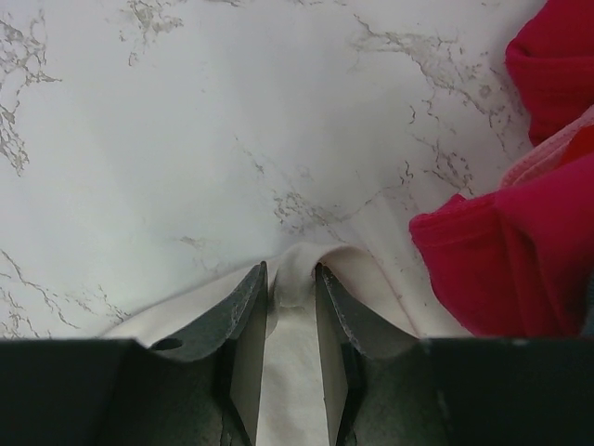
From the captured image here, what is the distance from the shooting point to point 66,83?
7.20 inches

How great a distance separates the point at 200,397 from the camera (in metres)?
0.052

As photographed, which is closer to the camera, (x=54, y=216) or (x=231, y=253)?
(x=231, y=253)

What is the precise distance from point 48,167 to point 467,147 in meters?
0.204

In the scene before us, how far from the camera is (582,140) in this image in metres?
0.106

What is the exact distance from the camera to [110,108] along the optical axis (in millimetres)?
178

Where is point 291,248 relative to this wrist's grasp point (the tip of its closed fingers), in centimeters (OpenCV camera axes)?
(0.0, -1.0, 1.4)

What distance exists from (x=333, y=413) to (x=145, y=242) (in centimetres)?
13.1

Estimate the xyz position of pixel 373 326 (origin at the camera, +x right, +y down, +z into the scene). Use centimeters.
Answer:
(1.9, 2.4, 8.6)

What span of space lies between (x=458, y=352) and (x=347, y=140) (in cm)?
12.9

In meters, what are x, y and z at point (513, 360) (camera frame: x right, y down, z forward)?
(0.020, 0.013, 0.033)

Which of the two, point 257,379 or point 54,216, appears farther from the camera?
point 54,216

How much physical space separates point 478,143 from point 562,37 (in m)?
0.041

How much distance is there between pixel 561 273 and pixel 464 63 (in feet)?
0.309

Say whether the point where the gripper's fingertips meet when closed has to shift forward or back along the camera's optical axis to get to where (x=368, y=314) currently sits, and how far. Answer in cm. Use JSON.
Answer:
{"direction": "back", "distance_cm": 5.5}

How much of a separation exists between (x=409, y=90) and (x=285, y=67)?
0.053m

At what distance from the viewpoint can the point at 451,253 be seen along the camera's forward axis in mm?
105

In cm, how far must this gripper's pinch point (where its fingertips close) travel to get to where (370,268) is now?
3.5

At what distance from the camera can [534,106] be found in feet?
0.415

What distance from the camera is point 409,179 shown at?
0.149 m

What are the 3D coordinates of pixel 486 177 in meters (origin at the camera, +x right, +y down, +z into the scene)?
(0.076, -0.018, 0.143)

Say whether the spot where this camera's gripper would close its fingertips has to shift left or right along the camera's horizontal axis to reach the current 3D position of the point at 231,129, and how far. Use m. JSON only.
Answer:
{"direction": "left", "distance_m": 0.027}

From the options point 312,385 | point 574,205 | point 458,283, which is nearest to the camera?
point 574,205

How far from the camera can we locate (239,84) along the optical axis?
0.162m

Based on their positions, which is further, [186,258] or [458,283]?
[186,258]

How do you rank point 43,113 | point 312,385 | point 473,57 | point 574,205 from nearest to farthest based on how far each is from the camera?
1. point 574,205
2. point 473,57
3. point 312,385
4. point 43,113

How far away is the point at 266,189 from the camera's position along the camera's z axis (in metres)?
0.164
